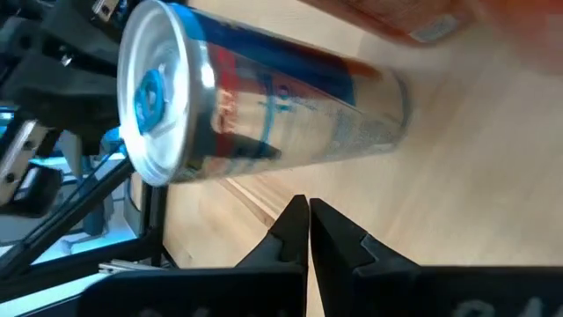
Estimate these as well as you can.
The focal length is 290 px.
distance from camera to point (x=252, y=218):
347 mm
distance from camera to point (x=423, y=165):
161 mm
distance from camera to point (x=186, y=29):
82 mm
